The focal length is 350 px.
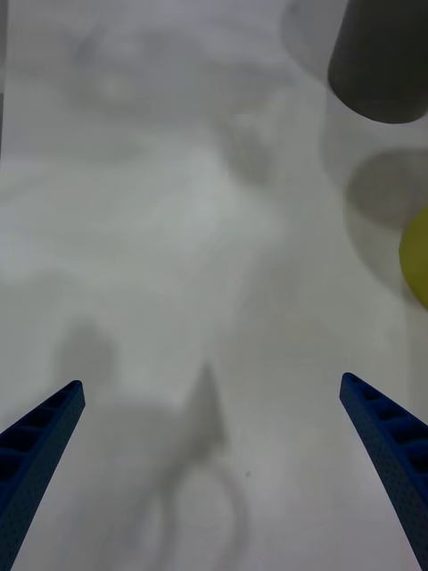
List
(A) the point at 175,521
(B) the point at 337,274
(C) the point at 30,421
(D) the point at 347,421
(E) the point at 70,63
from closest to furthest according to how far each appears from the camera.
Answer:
(C) the point at 30,421 < (A) the point at 175,521 < (D) the point at 347,421 < (B) the point at 337,274 < (E) the point at 70,63

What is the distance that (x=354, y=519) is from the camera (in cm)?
29.5

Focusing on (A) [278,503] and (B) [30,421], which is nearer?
(B) [30,421]

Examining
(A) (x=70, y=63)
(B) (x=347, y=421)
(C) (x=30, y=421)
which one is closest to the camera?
(C) (x=30, y=421)

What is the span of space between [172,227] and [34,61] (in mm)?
302

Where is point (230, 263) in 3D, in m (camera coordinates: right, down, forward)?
(0.021, -0.026, 0.368)

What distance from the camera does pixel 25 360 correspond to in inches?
12.03

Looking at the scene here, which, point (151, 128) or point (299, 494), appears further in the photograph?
point (151, 128)

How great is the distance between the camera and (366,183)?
444mm

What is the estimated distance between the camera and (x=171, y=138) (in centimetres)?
42.5

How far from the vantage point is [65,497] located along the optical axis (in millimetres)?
270

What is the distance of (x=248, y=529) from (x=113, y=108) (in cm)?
46.9

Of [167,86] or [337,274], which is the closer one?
[337,274]

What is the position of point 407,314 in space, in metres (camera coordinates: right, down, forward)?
(0.215, 0.029, 0.378)

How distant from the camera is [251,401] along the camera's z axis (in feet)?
1.044

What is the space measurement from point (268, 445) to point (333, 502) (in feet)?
0.236

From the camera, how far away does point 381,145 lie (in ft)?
1.558

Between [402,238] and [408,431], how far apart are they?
0.359m

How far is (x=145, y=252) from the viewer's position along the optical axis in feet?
1.183

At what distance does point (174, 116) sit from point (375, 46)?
0.827ft

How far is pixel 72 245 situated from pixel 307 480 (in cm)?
31.1

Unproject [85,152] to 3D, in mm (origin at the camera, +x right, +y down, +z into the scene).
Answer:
(-144, -157, 401)

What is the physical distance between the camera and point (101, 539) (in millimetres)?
262
